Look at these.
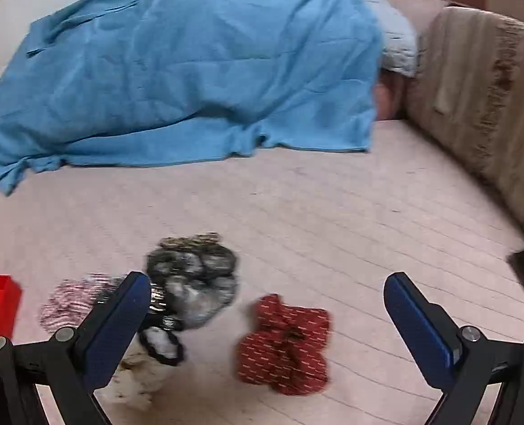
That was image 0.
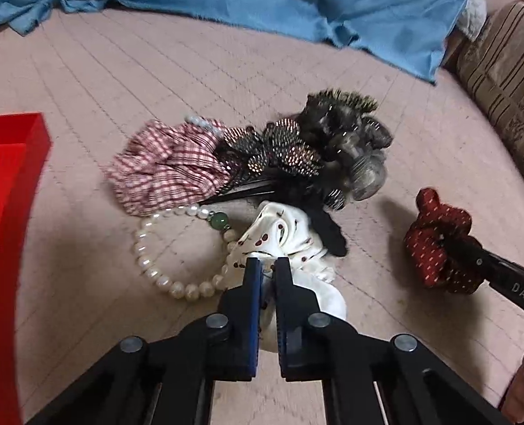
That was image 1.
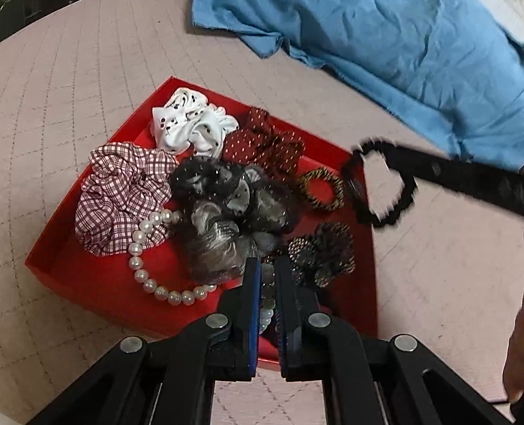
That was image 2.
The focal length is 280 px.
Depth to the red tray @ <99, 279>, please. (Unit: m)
0.161
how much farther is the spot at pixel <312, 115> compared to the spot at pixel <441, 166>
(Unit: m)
0.256
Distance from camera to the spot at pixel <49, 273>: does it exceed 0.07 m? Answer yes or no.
yes
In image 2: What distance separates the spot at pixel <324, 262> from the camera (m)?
0.184
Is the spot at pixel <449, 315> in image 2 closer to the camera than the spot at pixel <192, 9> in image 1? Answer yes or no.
yes
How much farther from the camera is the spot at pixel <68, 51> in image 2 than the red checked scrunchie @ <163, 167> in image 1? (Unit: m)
0.121
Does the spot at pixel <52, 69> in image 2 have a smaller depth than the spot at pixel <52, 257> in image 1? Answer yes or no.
no
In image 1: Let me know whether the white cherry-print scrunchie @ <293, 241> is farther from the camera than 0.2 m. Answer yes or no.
no
